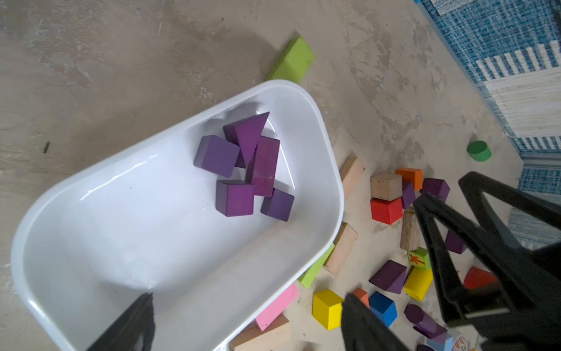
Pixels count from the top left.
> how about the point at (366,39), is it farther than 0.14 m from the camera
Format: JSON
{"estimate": true}
